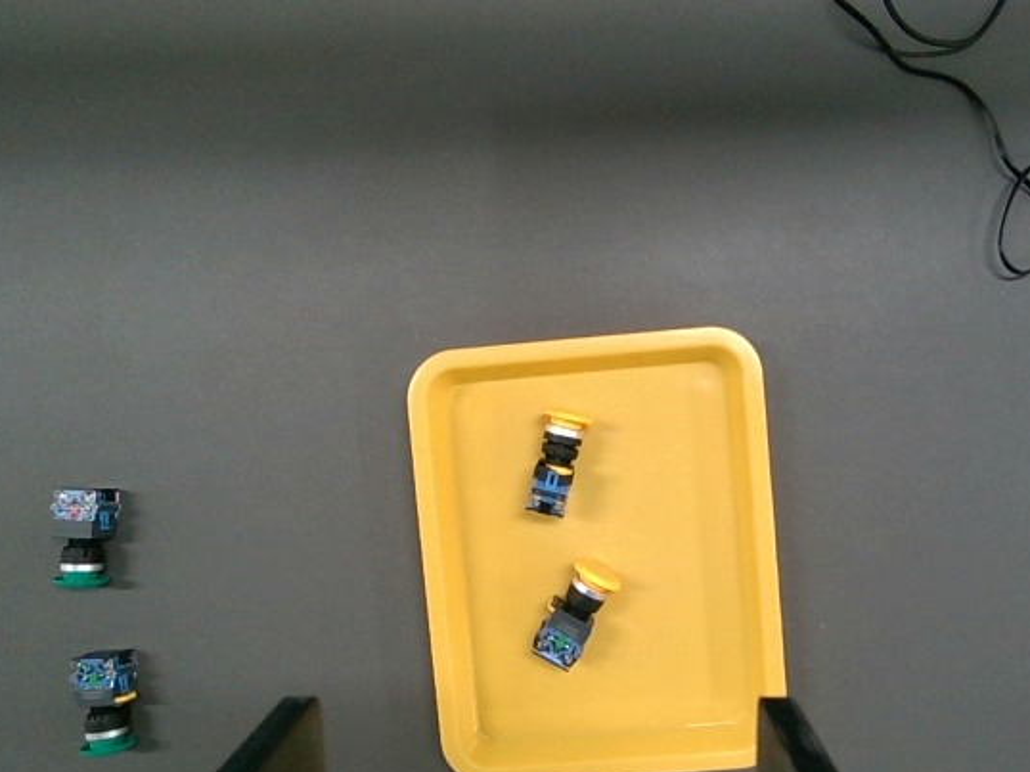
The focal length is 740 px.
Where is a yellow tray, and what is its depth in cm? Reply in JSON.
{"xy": [672, 489], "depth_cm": 57.9}
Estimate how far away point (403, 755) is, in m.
0.599
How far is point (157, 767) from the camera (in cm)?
60.8
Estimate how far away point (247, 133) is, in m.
0.583
